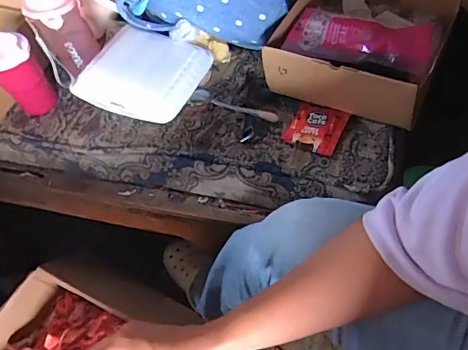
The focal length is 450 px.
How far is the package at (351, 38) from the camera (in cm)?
75.5
